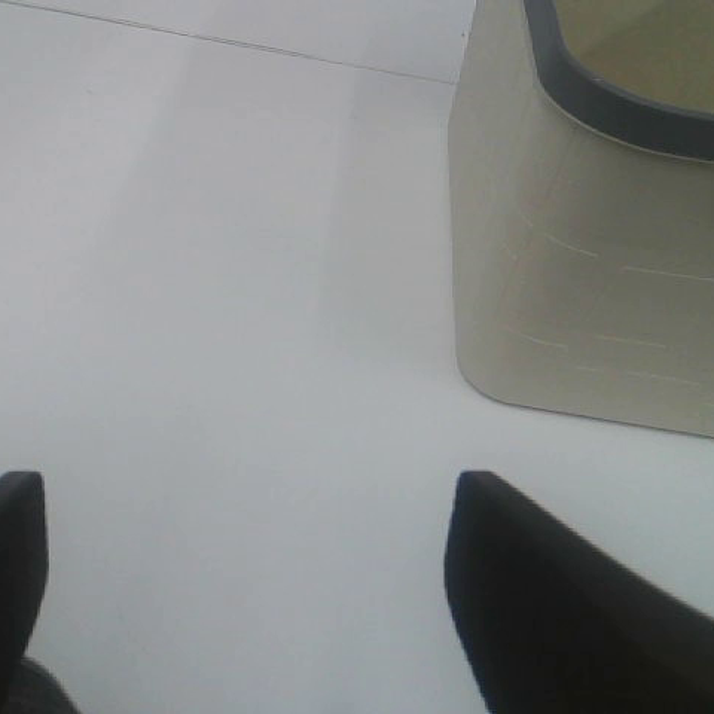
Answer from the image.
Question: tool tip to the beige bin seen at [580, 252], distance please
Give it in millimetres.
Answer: 275 mm.

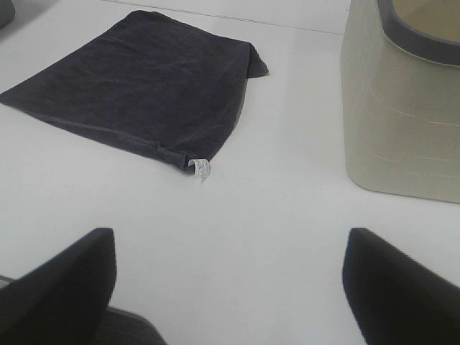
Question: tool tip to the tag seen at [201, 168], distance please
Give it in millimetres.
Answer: 319 mm.

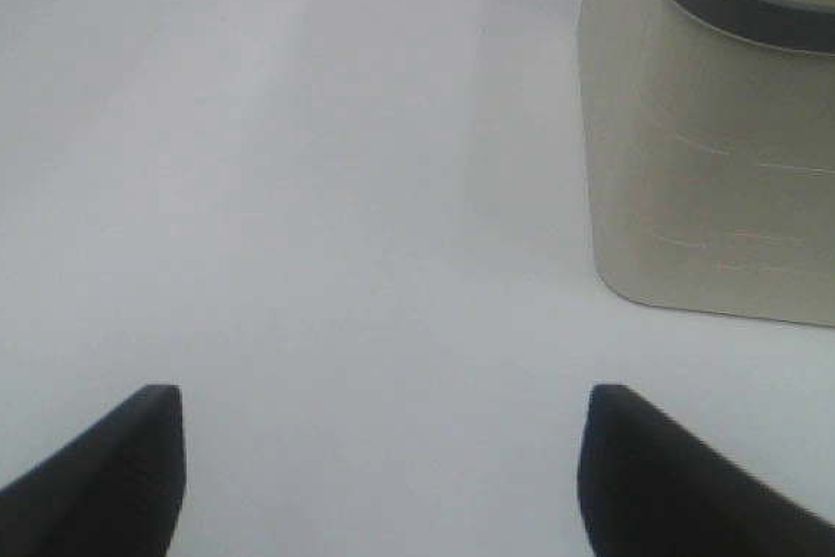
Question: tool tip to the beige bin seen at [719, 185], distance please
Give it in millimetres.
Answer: 287 mm.

